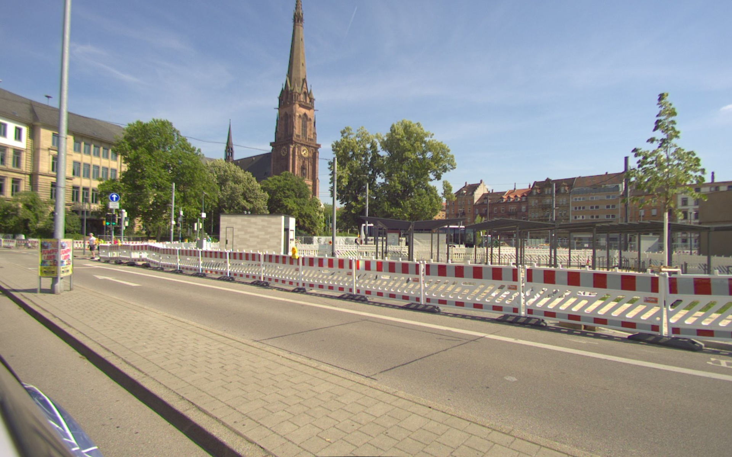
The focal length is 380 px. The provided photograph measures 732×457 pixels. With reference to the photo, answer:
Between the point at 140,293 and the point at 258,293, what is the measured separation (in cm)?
299

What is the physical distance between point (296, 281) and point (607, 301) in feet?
32.8

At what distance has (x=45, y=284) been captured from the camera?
10.8 m

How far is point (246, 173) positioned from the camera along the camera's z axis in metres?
77.0

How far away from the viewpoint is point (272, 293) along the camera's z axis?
443 inches

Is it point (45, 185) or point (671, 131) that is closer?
point (671, 131)

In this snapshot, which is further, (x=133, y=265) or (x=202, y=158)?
(x=202, y=158)

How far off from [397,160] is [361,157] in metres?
8.75

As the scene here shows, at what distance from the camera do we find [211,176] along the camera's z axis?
227 ft

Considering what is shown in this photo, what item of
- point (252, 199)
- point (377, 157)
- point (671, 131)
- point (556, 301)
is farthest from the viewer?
point (252, 199)

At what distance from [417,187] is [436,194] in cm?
369

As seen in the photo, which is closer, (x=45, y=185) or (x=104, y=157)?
(x=45, y=185)

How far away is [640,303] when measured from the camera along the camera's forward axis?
10673mm

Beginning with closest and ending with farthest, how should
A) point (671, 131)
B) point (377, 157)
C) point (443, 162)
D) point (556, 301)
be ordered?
point (556, 301) → point (671, 131) → point (443, 162) → point (377, 157)

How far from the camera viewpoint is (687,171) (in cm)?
1031

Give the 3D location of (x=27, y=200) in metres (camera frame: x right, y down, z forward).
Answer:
(-48.53, -3.75, 55.42)

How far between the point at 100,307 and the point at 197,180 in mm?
60789

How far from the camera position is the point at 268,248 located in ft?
70.7

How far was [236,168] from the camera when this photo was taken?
73515mm

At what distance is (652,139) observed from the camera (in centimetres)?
1121

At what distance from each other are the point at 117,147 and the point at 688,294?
74715mm

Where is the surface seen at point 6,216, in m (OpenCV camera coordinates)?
(-52.15, -1.61, 56.02)

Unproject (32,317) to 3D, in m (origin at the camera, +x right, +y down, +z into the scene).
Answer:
(-5.96, 1.59, 6.92)
